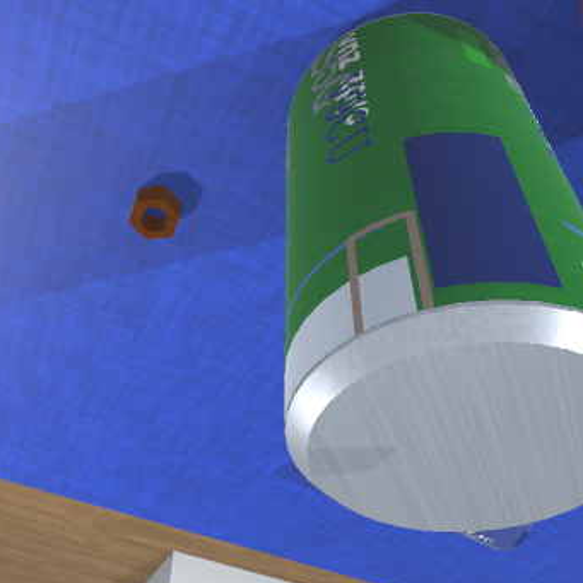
### Does the ray from the fingers go within 30 millimetres of the can at pixel (x=445, y=293)?
no

### how should u move the fingers to reach the spot at pixel (x=467, y=397) (side, height, depth)
A rough figure will do. Don't use digits.
right: thirty-three millimetres / up: fourteen millimetres / forward: thirteen millimetres

### How far to the side of the end effector does the nut at pixel (x=156, y=223) lie? A rough figure will do. Don't use digits.
left: twenty-six millimetres

### How far is the spot at pixel (x=252, y=421) from where the fingertips are? A rough figure will do. Don't use digits.
two hundred seventeen millimetres

### What distance separates the can at pixel (x=445, y=293) from the camera? A rough figure will do. Don't use digits.
one hundred five millimetres

